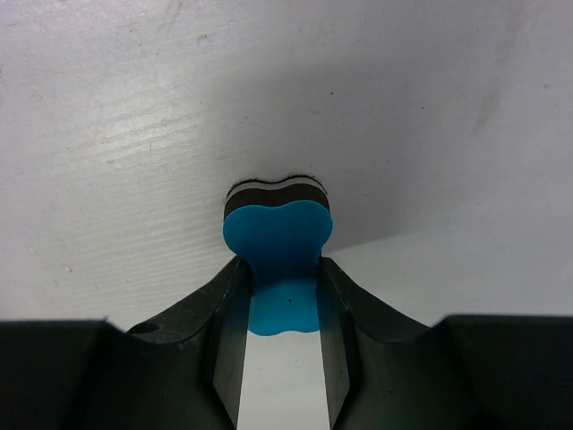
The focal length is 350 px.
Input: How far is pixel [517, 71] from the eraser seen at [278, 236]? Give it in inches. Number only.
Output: 3.7
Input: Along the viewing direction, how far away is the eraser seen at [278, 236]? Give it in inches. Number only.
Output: 4.9
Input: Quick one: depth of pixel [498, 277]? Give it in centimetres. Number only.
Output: 17.2
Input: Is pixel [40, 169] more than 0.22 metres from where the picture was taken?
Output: no
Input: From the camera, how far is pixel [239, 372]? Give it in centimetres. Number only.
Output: 12.0
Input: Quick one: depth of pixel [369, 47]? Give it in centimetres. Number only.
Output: 10.6
